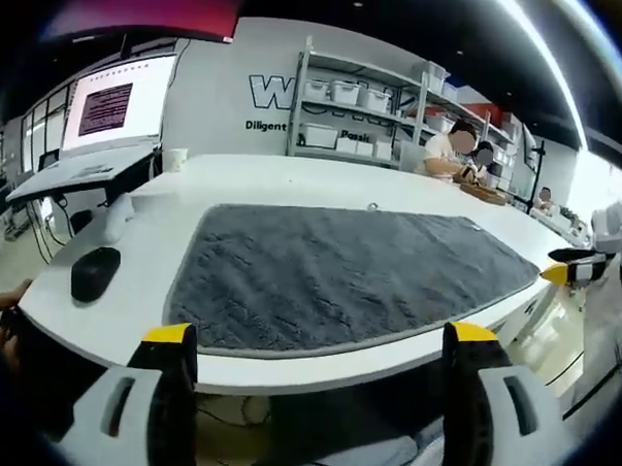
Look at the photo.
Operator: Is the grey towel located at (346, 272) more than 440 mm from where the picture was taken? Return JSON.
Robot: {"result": false}
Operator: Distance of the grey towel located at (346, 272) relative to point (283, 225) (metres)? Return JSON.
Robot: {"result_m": 0.153}
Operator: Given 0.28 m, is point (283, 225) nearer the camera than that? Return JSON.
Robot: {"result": false}
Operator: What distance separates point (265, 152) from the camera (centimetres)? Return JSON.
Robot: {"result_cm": 272.4}
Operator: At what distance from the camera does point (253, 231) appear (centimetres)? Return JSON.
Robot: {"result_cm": 34.3}
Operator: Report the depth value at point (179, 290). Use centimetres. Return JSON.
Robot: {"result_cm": 20.3}
